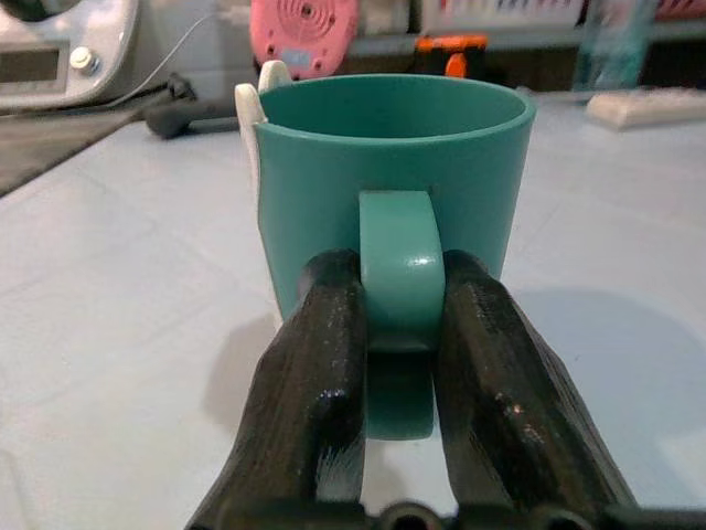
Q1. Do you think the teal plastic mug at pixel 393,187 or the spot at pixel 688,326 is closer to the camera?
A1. the teal plastic mug at pixel 393,187

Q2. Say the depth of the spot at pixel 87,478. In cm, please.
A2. 14.6 centimeters

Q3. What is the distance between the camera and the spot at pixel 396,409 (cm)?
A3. 8.6 centimeters

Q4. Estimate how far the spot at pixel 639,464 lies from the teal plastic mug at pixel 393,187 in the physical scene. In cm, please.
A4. 12.6 centimeters

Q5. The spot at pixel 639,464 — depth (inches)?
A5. 5.6 inches

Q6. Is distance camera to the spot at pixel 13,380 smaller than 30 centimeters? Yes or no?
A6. yes

